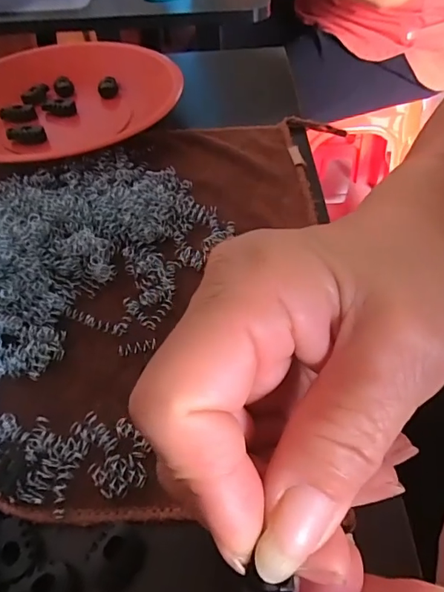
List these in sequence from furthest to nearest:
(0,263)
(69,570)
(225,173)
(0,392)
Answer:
1. (225,173)
2. (0,263)
3. (0,392)
4. (69,570)

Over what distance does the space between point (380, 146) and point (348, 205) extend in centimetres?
19.6

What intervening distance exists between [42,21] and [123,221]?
0.444m

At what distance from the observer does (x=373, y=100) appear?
34.03 inches

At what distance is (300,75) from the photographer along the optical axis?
83.2cm

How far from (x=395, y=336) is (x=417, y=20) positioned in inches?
33.88

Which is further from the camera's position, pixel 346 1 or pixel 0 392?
pixel 346 1

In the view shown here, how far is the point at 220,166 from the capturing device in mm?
322

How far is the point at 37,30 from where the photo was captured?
56.4 cm

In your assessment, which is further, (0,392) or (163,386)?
(0,392)

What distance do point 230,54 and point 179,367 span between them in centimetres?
43.2

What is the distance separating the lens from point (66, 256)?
0.258m

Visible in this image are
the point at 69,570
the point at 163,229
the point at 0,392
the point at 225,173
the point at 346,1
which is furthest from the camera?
the point at 346,1

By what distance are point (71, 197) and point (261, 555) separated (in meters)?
0.237

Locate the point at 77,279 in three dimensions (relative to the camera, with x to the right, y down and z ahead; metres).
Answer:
(-0.080, -0.010, 0.252)

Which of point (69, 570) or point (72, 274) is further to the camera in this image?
point (72, 274)

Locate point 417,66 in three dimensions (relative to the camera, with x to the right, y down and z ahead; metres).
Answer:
(0.356, -0.420, 0.815)

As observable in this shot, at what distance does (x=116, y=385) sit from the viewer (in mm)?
217

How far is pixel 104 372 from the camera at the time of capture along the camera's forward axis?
22.3 cm

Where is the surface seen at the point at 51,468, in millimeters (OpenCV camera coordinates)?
(-70, 71, 189)

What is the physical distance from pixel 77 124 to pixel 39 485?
30.4cm

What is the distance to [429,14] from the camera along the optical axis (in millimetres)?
758

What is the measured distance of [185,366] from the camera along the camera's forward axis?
0.333 ft
